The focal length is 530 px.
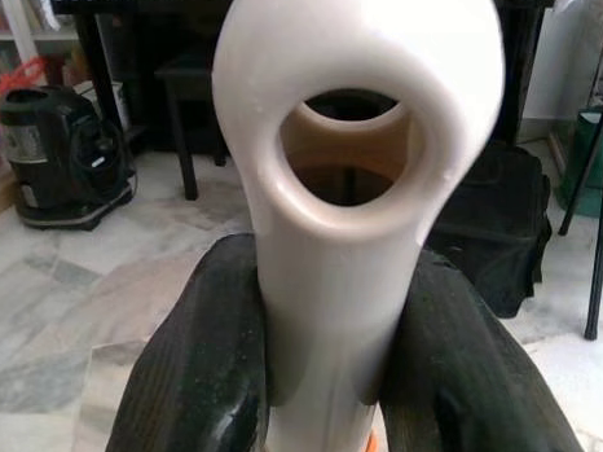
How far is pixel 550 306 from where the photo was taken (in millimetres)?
1161

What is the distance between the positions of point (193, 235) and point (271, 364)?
1.379 metres

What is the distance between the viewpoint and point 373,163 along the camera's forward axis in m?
0.069

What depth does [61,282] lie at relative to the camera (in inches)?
50.72

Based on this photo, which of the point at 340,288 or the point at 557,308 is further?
the point at 557,308

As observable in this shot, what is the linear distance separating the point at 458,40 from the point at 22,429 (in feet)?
3.651

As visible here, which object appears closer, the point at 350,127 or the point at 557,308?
the point at 350,127

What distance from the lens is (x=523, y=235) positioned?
1.023m

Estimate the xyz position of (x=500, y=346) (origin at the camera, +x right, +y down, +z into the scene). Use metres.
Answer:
(0.026, 0.016, 0.070)

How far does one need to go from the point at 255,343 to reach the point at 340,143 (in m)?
0.028

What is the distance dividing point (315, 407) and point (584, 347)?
3.779 feet

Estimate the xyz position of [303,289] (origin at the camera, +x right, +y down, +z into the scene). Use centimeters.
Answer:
(0.0, 0.8, 6.6)

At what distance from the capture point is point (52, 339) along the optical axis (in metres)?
1.133

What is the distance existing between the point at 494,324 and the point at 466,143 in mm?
28

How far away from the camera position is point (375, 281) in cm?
6.4

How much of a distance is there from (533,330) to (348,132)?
116.2cm

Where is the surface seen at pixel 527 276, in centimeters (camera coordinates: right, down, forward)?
(46.8, 10.4, 110.3)

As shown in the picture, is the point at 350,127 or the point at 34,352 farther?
the point at 34,352

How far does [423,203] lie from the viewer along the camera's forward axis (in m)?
0.061

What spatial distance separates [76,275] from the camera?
1.308 meters

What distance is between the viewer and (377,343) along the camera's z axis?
7.4 cm
